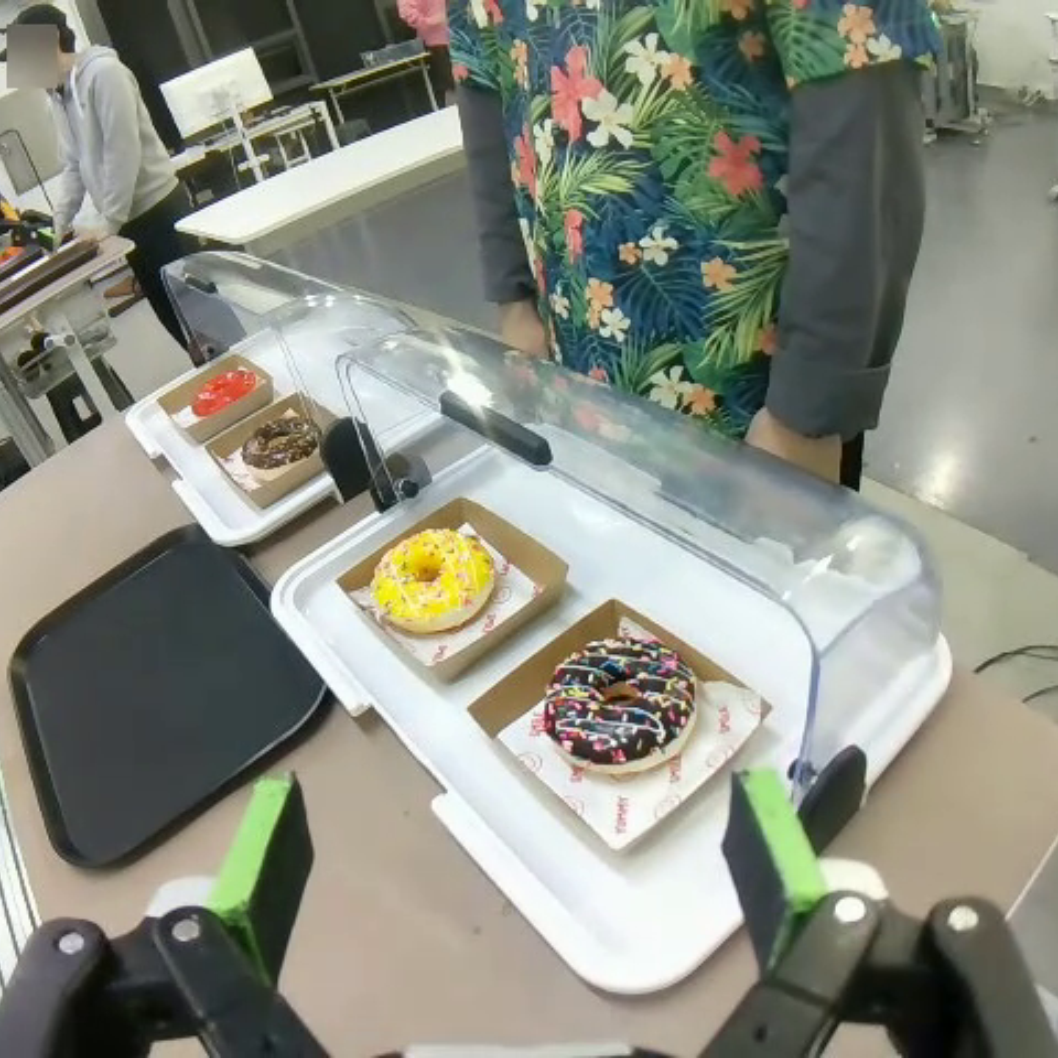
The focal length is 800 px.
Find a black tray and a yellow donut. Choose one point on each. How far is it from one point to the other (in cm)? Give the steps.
Black tray: pixel (159, 682), depth ≈ 64.1 cm
Yellow donut: pixel (433, 583), depth ≈ 59.9 cm
Gap across the image ≈ 25.7 cm
Depth gap = 64.1 − 59.9 = 4.2 cm
Total distance = √(gap across the image² + depth gap²) = √(25.7² + 4.2²) = 26.0 cm
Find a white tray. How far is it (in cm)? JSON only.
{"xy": [640, 915], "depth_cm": 39.7}
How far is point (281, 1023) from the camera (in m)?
0.078
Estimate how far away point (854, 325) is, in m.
0.532
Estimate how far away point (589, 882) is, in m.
0.420
